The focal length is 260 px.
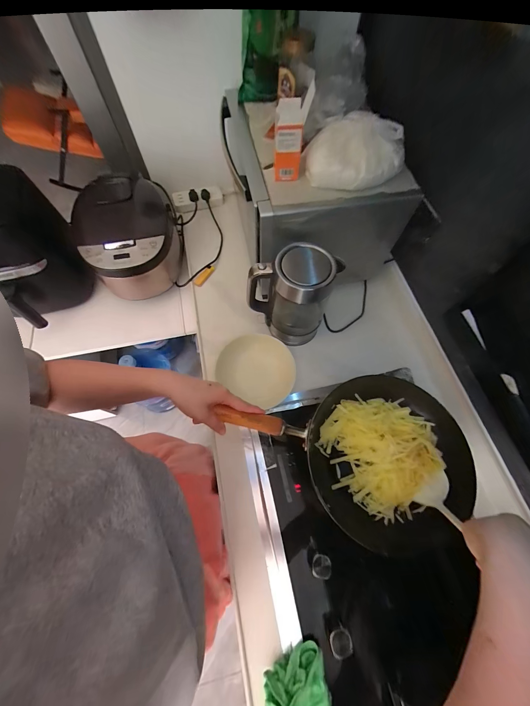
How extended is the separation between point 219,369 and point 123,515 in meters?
0.459

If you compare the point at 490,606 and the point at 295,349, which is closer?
the point at 490,606

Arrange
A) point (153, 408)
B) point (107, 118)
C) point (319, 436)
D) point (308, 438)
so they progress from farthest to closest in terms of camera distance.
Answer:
point (153, 408) → point (107, 118) → point (319, 436) → point (308, 438)

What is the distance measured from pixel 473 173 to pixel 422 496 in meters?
0.648

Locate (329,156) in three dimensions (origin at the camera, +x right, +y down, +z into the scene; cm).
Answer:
(12.3, -37.4, 48.9)

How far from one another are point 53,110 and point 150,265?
186.6cm

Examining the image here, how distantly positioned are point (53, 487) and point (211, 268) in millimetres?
684

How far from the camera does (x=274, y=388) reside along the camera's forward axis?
689mm

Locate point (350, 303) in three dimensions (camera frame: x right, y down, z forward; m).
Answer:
(0.229, -0.134, 0.692)

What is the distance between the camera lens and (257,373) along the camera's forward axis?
68.8 cm

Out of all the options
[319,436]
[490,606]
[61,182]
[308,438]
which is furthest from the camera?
[61,182]

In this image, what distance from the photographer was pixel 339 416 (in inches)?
21.36

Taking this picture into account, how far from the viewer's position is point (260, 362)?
0.679m

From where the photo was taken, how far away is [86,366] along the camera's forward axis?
0.397 meters

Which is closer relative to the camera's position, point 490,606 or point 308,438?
point 490,606

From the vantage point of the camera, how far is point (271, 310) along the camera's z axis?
0.635 m

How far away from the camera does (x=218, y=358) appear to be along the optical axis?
688mm

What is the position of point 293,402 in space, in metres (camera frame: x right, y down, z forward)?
(0.073, 0.125, 0.652)

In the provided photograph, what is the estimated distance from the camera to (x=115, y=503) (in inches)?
9.84

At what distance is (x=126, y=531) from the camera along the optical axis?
237 mm

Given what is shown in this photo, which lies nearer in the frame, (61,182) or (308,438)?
(308,438)

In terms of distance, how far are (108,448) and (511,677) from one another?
0.382 metres

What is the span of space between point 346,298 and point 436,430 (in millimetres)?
368
